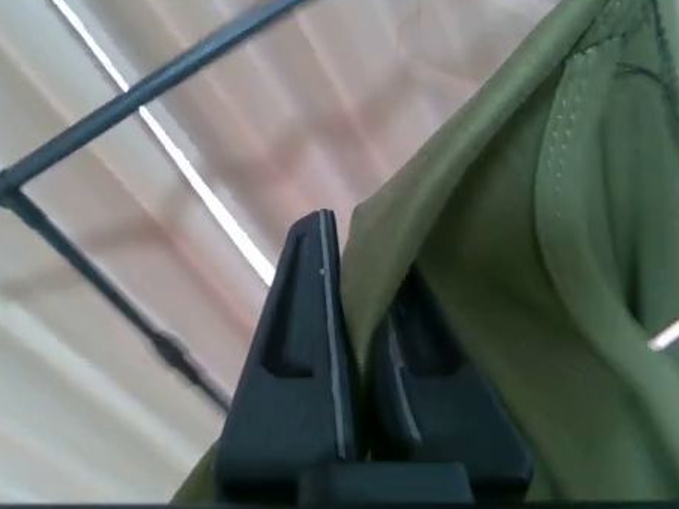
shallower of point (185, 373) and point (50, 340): Point (185, 373)
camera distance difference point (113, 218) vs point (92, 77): 12.8 centimeters
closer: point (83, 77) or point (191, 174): Point (83, 77)
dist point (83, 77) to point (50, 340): 47.6 centimeters
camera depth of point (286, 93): 71.7 centimeters
